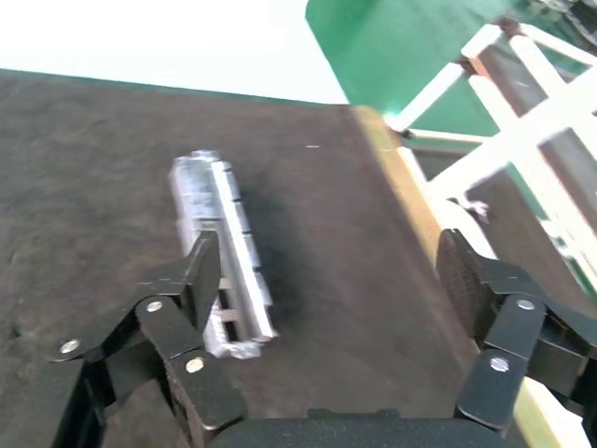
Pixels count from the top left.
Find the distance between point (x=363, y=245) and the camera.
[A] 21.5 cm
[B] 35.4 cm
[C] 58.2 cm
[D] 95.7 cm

B

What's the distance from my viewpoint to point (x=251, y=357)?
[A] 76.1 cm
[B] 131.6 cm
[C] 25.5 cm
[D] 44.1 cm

C

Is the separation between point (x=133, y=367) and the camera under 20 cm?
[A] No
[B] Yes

B

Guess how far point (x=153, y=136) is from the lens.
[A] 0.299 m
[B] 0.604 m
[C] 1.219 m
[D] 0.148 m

A

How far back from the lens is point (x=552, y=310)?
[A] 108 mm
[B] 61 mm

A

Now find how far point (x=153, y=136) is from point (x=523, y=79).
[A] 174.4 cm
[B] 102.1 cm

B

